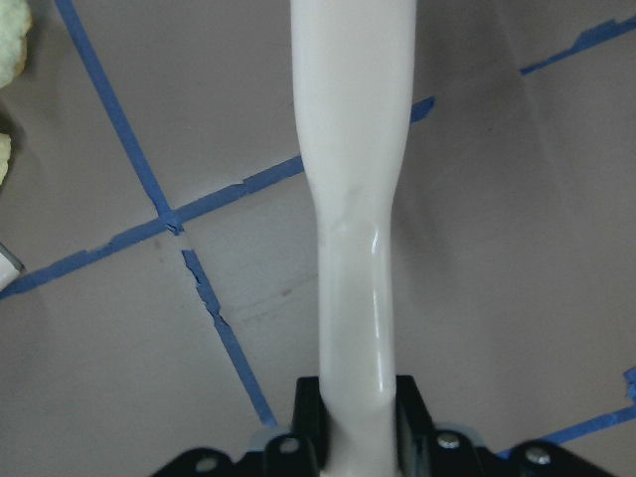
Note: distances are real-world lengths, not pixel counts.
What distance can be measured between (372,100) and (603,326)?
228 millimetres

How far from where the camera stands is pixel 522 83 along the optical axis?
254 millimetres

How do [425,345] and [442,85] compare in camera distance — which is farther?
[425,345]

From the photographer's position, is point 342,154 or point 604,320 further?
point 604,320

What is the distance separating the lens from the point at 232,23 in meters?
0.248

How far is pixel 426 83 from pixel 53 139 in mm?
211

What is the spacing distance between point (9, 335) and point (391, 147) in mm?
266

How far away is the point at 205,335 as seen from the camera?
28.2 centimetres

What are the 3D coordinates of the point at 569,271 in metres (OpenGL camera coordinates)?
(0.149, -0.020, -0.275)

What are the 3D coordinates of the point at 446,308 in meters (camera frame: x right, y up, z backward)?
(0.077, -0.042, -0.280)

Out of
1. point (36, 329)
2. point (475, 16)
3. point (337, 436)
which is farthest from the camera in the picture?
point (36, 329)

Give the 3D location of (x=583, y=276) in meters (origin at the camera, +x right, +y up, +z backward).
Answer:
(0.158, -0.023, -0.276)

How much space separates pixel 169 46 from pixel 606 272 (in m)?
0.283

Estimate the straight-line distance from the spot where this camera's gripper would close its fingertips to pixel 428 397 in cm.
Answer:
14.9

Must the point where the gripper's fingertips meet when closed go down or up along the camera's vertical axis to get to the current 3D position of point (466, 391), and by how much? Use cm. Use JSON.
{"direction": "down", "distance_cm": 3.8}

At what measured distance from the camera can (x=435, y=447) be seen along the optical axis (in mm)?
110

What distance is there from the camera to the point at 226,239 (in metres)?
0.271

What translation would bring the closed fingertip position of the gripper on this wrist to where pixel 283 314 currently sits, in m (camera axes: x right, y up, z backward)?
(-0.034, 0.012, -0.120)

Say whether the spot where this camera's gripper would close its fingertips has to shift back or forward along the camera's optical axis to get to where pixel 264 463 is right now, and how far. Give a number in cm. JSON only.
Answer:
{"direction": "back", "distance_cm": 5.4}

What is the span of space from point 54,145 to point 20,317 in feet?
0.352

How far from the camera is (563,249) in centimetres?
27.3

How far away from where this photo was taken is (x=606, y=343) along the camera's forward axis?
284mm

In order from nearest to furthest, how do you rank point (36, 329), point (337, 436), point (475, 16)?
1. point (337, 436)
2. point (475, 16)
3. point (36, 329)

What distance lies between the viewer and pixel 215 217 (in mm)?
268

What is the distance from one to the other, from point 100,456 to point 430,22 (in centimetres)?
33.1

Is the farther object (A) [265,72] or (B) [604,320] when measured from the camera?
(B) [604,320]

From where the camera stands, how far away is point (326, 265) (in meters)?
0.149
